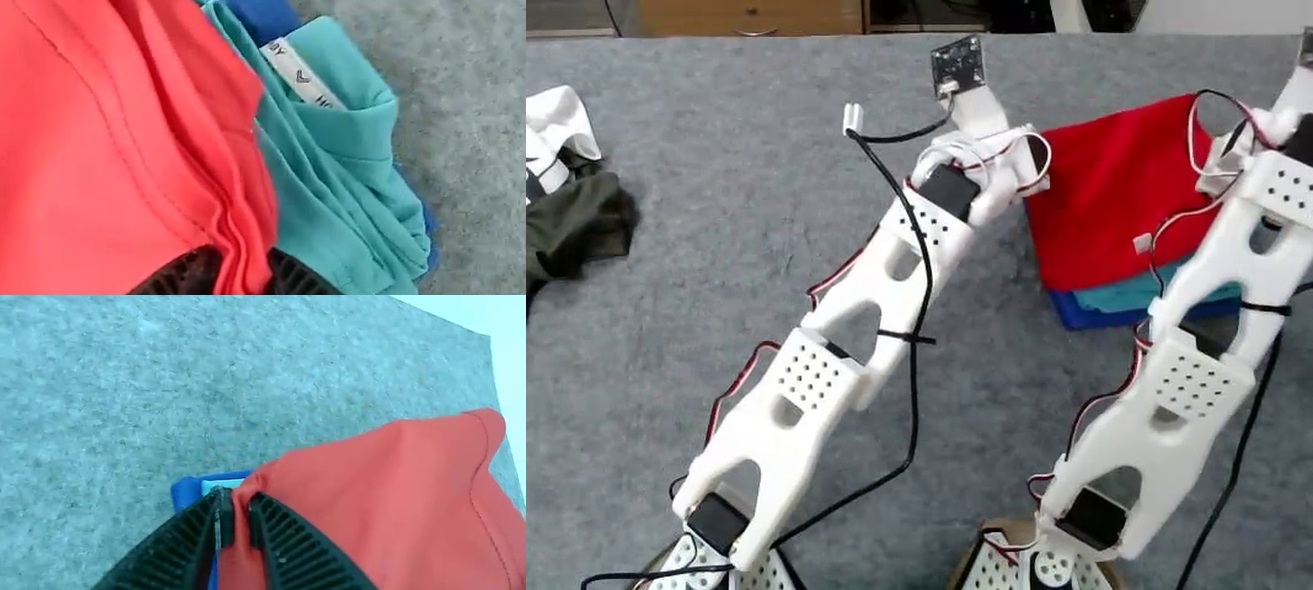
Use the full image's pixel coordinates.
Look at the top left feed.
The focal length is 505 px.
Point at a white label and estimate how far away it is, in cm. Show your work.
Location: (294, 70)
Endpoints: (270, 42), (328, 109)
Apparent size = sqrt((328 - 270)^2 + (109 - 42)^2) = 89 px
Real size: about 3.4 cm
Distance = focal length * real size / apparent size = 505 * 3.4 / 89 = 19.3 cm
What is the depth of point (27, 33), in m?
0.148
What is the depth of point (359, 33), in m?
0.236
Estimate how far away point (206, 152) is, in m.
0.133
